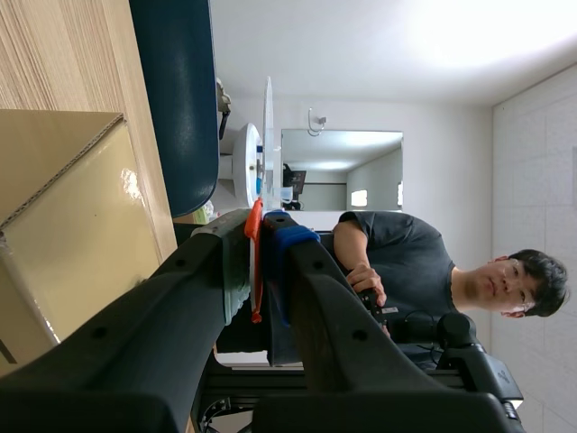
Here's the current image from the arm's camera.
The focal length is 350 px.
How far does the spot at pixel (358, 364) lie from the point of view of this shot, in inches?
About 2.3 in.
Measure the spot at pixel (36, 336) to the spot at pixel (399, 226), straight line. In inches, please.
About 42.0 in.
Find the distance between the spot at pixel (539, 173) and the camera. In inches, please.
About 88.5 in.
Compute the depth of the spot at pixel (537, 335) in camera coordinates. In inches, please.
About 89.1 in.
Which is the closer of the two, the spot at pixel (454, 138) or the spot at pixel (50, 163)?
The spot at pixel (50, 163).
